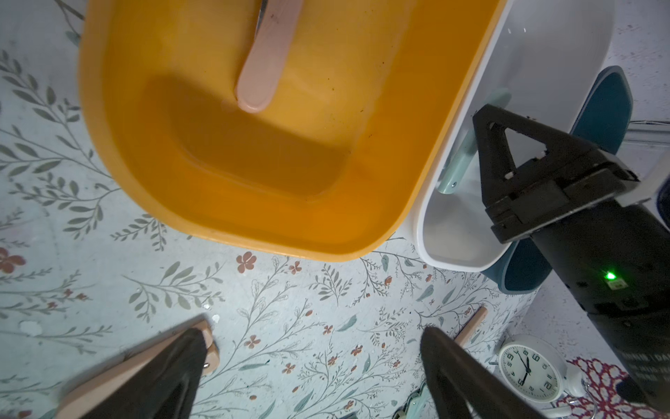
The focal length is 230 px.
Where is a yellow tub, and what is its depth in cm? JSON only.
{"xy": [298, 179], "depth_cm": 18.0}
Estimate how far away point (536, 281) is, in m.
0.333
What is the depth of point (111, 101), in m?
0.078
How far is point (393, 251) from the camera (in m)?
0.258
